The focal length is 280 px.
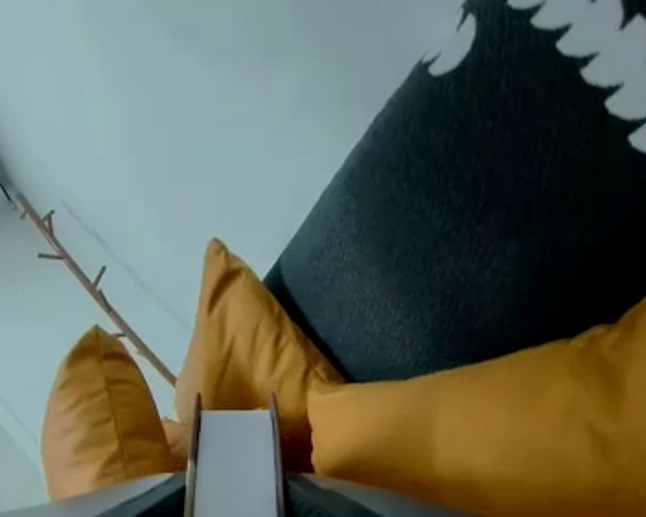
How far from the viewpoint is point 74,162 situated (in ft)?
2.16

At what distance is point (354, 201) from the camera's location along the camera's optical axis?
250mm

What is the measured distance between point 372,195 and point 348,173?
0.03m

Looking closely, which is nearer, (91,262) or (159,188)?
(159,188)

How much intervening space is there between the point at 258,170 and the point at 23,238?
7.541 feet

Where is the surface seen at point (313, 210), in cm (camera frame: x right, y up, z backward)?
(-0.9, 5.1, -30.8)

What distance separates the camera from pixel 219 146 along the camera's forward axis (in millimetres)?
387

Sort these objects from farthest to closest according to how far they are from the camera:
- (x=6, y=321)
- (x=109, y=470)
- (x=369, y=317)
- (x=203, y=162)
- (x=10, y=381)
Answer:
1. (x=6, y=321)
2. (x=10, y=381)
3. (x=203, y=162)
4. (x=369, y=317)
5. (x=109, y=470)

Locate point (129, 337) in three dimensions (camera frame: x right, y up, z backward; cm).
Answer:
(-64.8, -24.5, -76.6)

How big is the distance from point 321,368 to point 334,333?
0.04 metres

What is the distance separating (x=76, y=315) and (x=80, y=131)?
1.42 metres

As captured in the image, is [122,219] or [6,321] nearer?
[122,219]

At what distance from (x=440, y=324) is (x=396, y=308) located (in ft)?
0.13

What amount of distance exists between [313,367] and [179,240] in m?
0.48

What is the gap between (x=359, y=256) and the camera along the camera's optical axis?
26.1cm

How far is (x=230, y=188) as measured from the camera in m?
0.43

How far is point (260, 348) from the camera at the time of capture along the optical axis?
296 millimetres

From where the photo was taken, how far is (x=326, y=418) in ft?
0.67

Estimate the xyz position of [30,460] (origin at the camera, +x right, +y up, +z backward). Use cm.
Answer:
(-165.2, -110.3, -73.2)

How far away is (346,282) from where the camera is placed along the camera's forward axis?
11.05 inches

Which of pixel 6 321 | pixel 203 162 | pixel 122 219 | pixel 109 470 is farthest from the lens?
pixel 6 321

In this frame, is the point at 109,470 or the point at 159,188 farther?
the point at 159,188

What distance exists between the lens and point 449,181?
19.2cm
